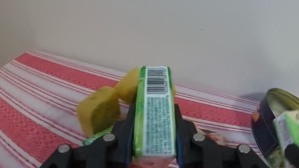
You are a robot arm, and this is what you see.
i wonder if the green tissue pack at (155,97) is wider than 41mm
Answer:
no
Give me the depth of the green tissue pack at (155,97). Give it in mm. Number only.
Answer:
110
